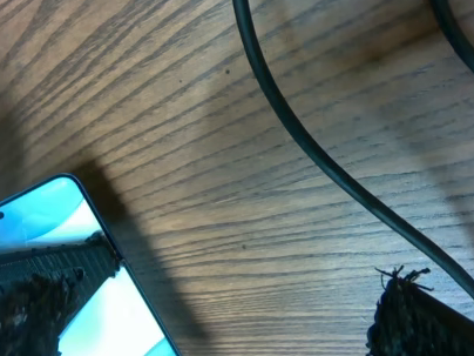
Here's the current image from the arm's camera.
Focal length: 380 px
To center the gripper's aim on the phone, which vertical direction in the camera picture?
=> The answer is down.
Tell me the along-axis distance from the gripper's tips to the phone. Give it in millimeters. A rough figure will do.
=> 66 mm ahead.
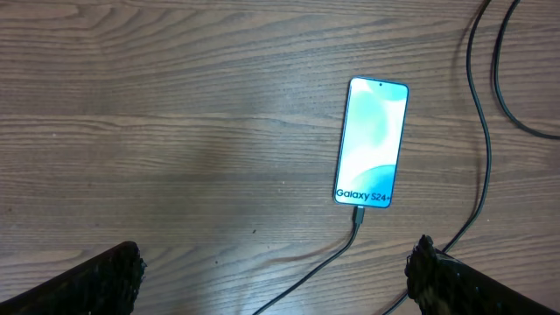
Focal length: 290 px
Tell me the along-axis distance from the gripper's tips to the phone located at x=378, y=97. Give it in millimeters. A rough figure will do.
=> 277 mm ahead.
